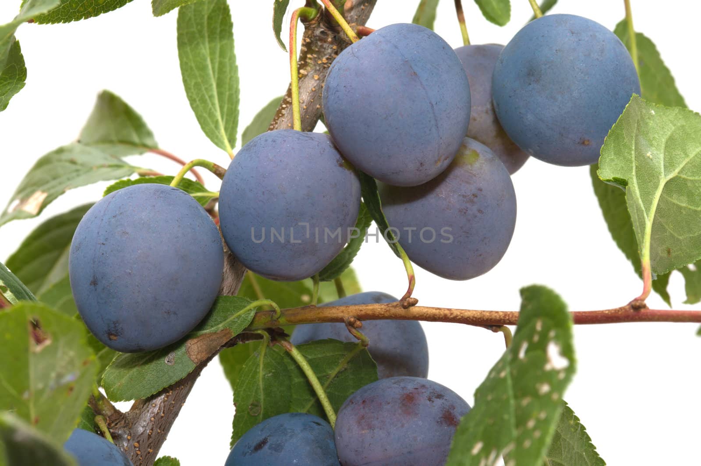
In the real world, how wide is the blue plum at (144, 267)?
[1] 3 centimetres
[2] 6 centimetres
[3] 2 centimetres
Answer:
1
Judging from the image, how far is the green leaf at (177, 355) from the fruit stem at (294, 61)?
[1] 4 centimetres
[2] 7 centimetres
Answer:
2
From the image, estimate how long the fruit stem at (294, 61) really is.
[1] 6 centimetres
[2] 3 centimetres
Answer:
2
